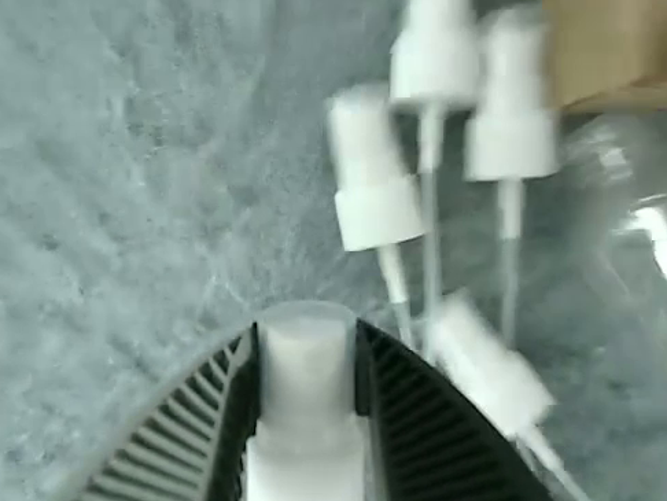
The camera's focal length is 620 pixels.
Q1. Say the depth of the surface at (350, 24).
A1. approximately 15.6 centimetres

Q2. Could you tell me how far apart the surface at (610, 92) and the surface at (109, 85) really are?
A2. approximately 11.9 centimetres

Q3. The surface at (174, 294) and the surface at (350, 24): distance?
A3. approximately 8.5 centimetres

Q4. i need the depth for the surface at (255, 295)
A4. approximately 17.1 centimetres

Q5. Where along the depth axis is the surface at (618, 185), counting from the camera?
A5. approximately 16.0 centimetres

Q6. What depth does the camera see the surface at (169, 196) at?
A6. approximately 16.7 centimetres

Q7. Which is nearer to us in this shot, the surface at (174, 294) or the surface at (610, 92)?
A7. the surface at (610, 92)

